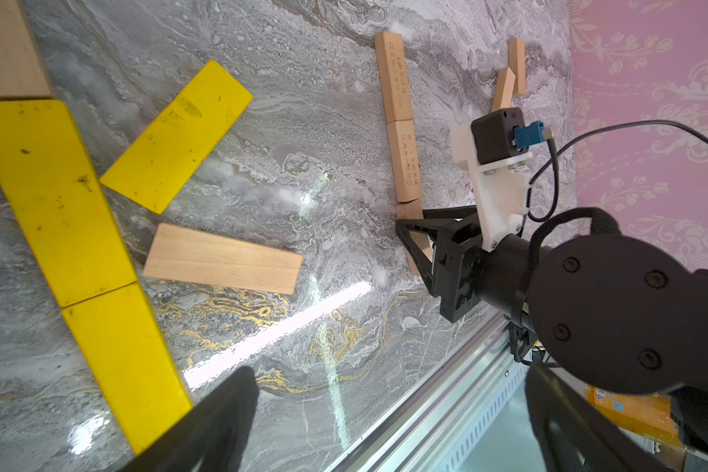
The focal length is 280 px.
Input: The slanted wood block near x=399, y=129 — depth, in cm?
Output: 27.2 centimetres.
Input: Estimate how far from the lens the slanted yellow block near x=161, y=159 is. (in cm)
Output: 15.7 centimetres.
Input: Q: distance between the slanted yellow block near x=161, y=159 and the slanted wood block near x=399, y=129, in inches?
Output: 7.3 inches.
